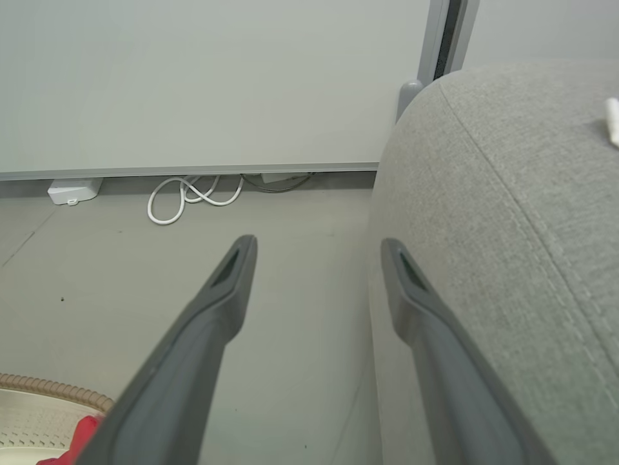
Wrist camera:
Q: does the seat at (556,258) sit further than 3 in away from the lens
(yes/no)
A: yes
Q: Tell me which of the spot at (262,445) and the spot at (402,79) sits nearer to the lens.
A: the spot at (262,445)
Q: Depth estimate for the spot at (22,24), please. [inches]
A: 18.6 in
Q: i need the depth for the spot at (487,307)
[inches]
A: 5.1 in
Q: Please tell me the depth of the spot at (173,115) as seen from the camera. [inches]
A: 22.8 in
